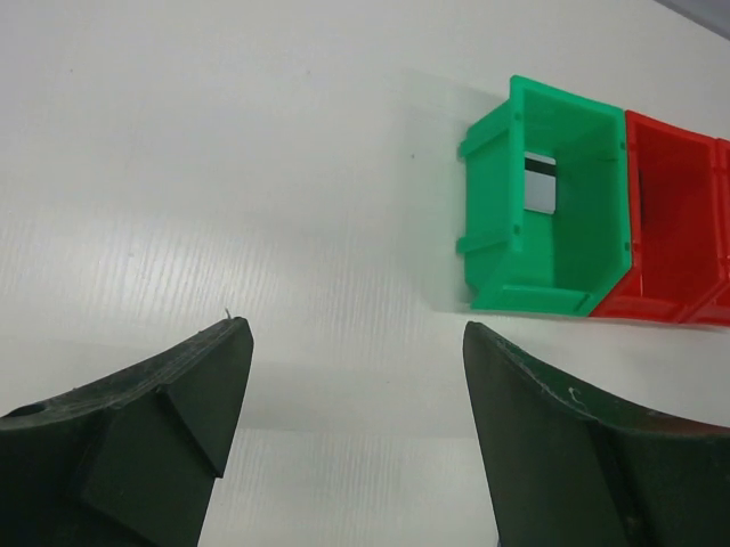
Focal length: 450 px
Q1. How much farther into the scene does point (x=671, y=29) lie than point (x=14, y=385), in m? Number only.
A1. 0.278

Q2. What's the length of the vector from point (x=272, y=263) to point (x=671, y=29), in m? Number only.
A2. 0.578

Q3. depth from camera for point (x=548, y=386)
I need it in m. Number only.
A3. 0.088

Q4. What's the z-distance of point (x=648, y=219) from the camera, in m? Number only.
A4. 0.474

Q5. Is point (x=418, y=43) farther from the camera than point (x=272, y=263), or is it the other way around?
A5. point (x=418, y=43)

